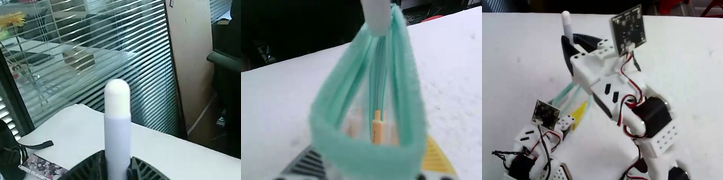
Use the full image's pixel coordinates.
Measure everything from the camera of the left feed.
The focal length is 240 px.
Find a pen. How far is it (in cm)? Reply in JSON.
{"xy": [116, 133], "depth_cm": 12.7}
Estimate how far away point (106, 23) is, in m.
0.916
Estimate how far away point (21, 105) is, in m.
0.686
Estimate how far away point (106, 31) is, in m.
0.923
